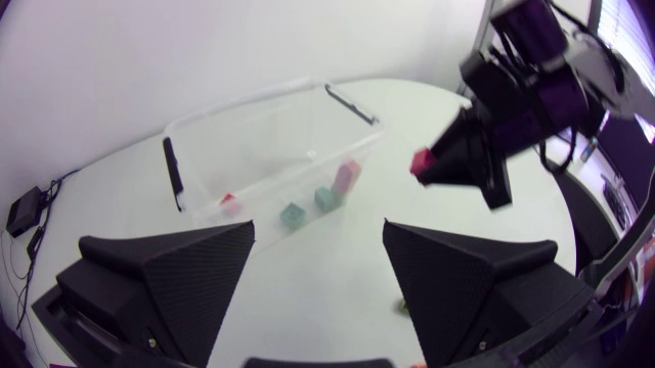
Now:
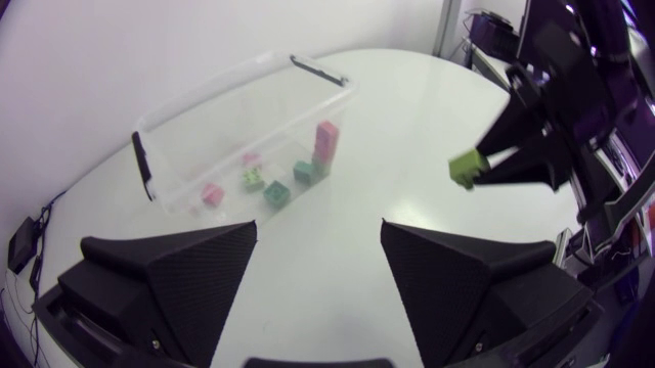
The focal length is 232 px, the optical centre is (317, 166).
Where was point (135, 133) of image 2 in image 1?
[167, 139]
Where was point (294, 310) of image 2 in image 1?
[293, 325]
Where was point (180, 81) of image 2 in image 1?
[211, 85]
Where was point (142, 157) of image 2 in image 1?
[174, 167]
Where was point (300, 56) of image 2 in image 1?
[334, 86]
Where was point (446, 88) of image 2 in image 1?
hidden
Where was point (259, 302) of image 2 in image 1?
[262, 313]
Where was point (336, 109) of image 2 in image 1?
[363, 152]
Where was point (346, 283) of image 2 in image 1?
[345, 308]
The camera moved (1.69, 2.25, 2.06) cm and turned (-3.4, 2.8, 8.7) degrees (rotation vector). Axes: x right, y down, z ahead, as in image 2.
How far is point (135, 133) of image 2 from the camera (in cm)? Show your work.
Match in image 1: (167, 139)
Lens distortion: too large to triangulate
Depth ≈ 22.7 cm
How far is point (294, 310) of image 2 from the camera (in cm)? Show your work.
Match in image 1: (293, 325)
Lens distortion: too large to triangulate
Depth ≈ 26.7 cm
